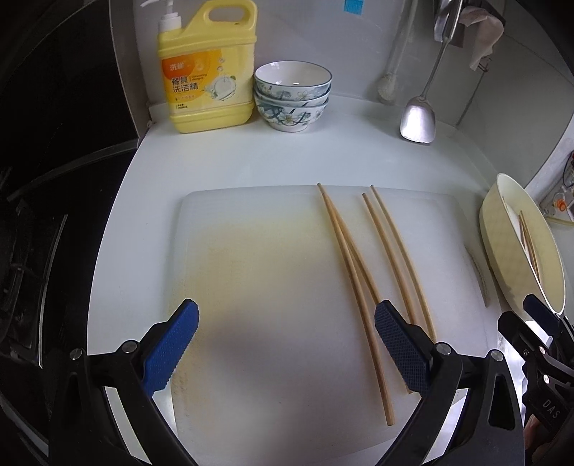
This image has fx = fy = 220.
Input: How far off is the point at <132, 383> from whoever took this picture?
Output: Approximately 0.044m
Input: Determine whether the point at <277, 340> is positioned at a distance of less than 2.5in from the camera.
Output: No
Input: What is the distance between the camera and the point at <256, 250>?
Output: Approximately 0.197m
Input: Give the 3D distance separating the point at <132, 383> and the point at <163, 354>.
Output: Approximately 0.024m
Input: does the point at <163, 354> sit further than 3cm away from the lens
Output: Yes
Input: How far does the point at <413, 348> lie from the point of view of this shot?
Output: Approximately 0.067m
